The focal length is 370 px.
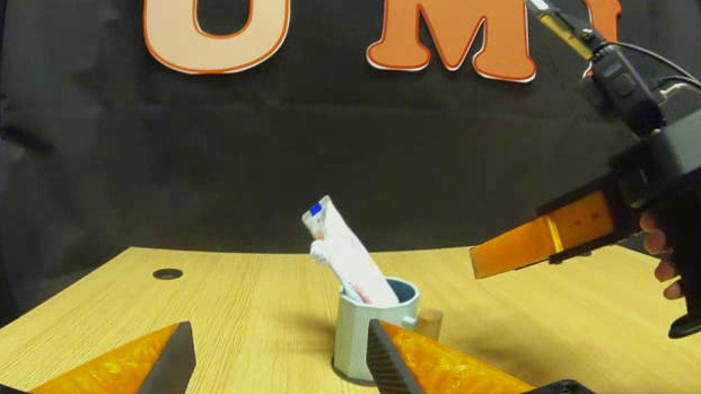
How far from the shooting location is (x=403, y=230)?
755 millimetres

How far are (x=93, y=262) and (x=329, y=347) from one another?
53.4 cm

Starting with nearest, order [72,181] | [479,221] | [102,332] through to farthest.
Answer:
1. [102,332]
2. [72,181]
3. [479,221]

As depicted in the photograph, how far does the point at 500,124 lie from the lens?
704 millimetres

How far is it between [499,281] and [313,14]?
0.65 metres

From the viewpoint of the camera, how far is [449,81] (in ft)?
2.15

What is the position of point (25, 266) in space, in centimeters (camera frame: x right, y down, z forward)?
(-56.0, 16.0, 43.5)

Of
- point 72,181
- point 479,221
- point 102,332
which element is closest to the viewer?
point 102,332

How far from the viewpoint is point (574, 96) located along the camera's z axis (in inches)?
28.05

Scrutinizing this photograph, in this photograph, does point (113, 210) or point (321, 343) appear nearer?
point (321, 343)

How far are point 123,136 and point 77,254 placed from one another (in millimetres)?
292

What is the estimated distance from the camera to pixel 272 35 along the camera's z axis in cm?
56.9

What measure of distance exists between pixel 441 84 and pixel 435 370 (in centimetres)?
64.8

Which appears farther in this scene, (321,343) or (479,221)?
(479,221)

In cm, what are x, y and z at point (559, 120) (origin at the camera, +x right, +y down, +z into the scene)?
(49.7, -18.6, 72.6)

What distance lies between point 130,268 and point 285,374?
40.4 centimetres

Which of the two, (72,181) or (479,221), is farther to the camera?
(479,221)

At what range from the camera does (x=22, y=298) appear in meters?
0.42

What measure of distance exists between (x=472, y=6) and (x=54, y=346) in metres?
0.93

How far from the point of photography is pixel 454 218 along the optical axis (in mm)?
764

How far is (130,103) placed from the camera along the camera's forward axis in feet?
1.86

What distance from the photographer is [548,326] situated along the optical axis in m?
0.45

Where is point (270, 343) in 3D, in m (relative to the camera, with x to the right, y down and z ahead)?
(-0.092, 0.212, 0.413)
